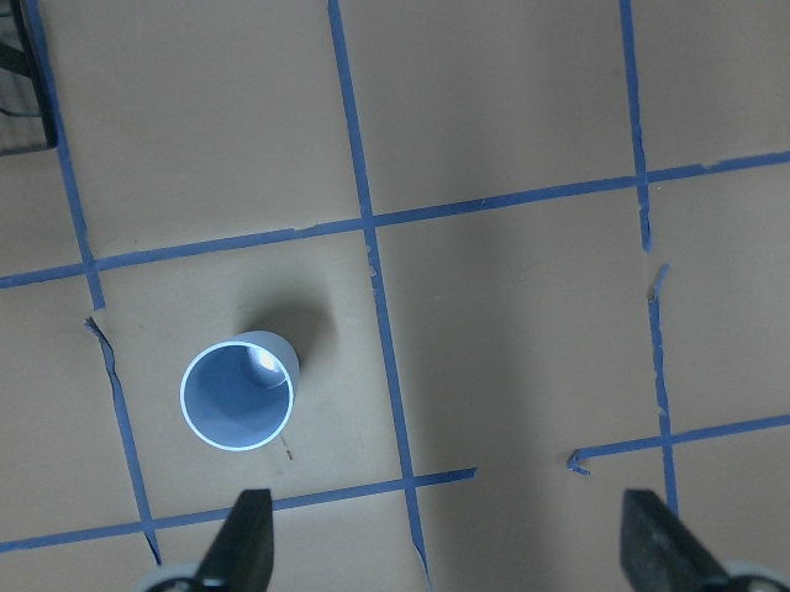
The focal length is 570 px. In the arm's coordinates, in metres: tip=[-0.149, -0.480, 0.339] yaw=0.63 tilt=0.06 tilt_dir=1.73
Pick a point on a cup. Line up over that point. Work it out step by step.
Cup: at (237, 395)
Where the gripper would land: (406, 338)
Gap right in the picture ~ -0.145 m
Gap up in the picture ~ -0.043 m
Picture right, in the arm's axes = (cos(yaw), sin(yaw)) = (cos(0.63), sin(0.63)) = (0.808, 0.589)
Picture up, in the arm's axes = (-sin(yaw), cos(yaw)) = (-0.589, 0.808)
Move = gap right * picture right + gap up * picture up = -0.145 * (0.808, 0.589) + (-0.043) * (-0.589, 0.808) = (-0.092, -0.120) m
Goal = tip + move = (-0.149, -0.480) + (-0.092, -0.120) = (-0.241, -0.600) m
Distance to move = sqrt((-0.092)**2 + (-0.120)**2) = 0.151 m
Lined up before moving (within 0.02 m)? 0.151 >= 0.02, so no
